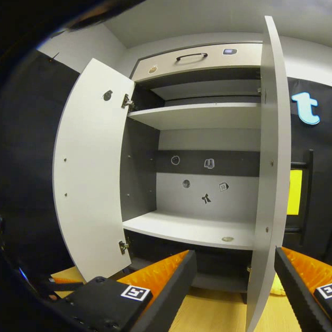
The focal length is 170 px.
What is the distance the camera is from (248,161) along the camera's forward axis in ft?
2.105

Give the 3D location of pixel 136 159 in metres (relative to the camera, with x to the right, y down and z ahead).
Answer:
(-0.122, -0.030, 0.697)

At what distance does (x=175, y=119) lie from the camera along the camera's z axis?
63.7cm

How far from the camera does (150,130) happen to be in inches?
29.93

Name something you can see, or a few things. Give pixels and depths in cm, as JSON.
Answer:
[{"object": "cabinet shelves", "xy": [193, 228], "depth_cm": 56.2}]

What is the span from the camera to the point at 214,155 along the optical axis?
708 mm

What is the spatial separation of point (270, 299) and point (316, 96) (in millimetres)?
1422

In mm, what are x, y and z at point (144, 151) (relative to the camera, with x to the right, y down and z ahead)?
(-96, -72, 745)

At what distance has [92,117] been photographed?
462mm

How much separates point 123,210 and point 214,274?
436 millimetres

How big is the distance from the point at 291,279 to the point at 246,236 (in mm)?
459

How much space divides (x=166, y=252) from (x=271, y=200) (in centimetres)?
69.6

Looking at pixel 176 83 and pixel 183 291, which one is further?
pixel 176 83

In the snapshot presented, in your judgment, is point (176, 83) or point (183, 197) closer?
point (176, 83)

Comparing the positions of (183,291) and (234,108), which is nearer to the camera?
(183,291)

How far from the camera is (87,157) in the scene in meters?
0.468

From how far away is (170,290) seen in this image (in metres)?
0.080

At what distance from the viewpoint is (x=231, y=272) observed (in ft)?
1.602
